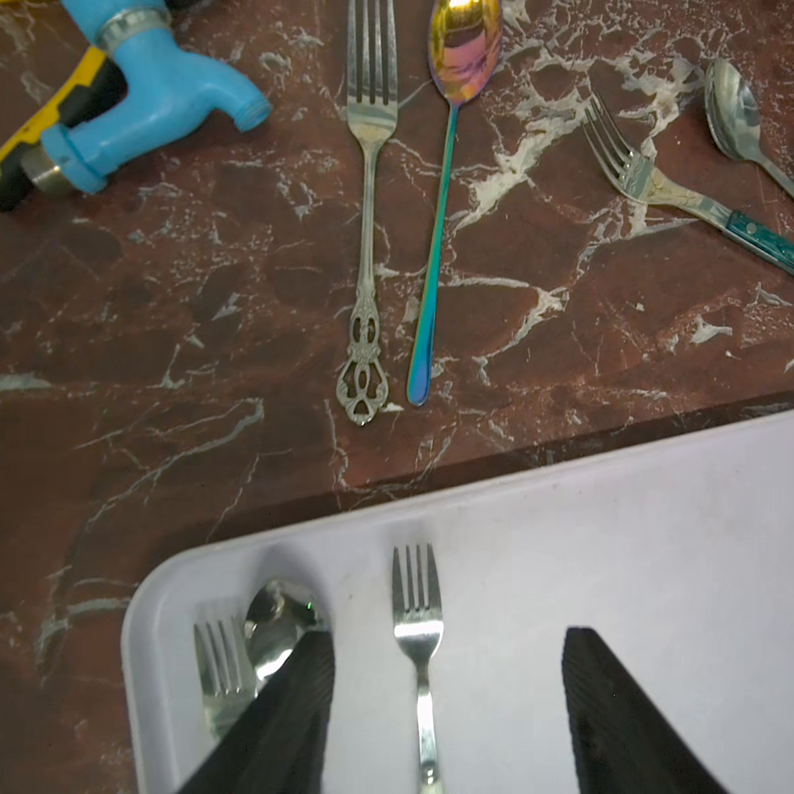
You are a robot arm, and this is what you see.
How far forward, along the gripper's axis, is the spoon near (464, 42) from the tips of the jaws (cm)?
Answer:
That'd be 21.5 cm.
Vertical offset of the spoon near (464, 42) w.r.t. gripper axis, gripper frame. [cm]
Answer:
13.5 cm up relative to the gripper axis.
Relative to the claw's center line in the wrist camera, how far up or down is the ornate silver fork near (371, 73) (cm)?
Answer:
Shift 12.5 cm up to line up.
